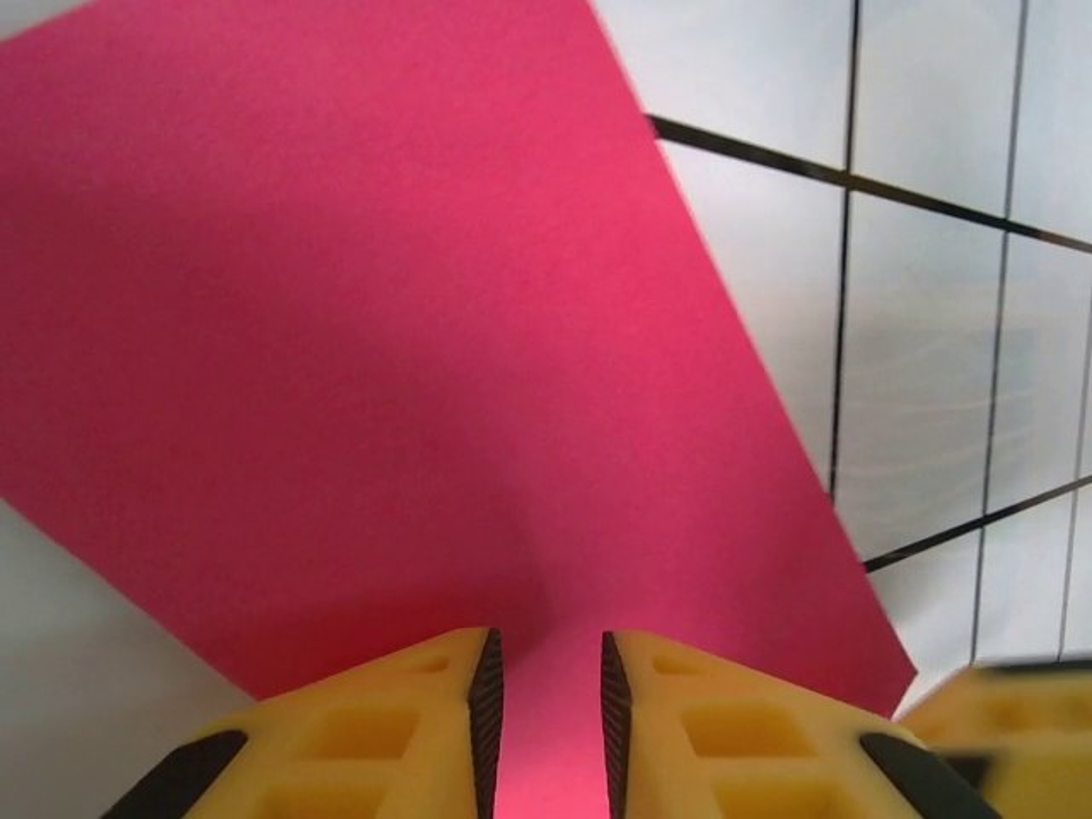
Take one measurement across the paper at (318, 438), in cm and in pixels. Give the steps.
True size ≈ 10.7 cm
Edge pixels: (77, 555), (707, 251)
Size in the image = √((707 − 77)² + (555 − 251)²) = 700 px
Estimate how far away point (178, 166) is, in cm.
7.5
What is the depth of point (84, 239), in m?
0.071
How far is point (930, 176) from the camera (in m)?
0.186
